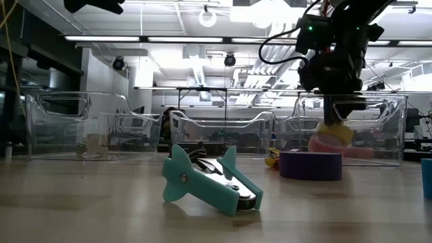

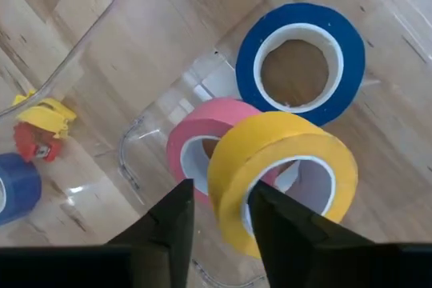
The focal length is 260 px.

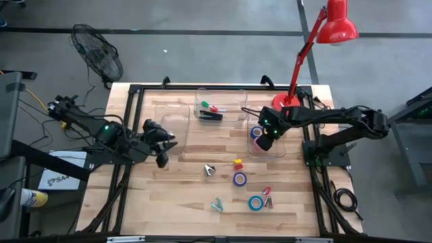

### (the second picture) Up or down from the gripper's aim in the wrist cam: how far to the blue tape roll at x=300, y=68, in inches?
1.7 inches up

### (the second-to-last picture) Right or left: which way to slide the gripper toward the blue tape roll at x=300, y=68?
Right

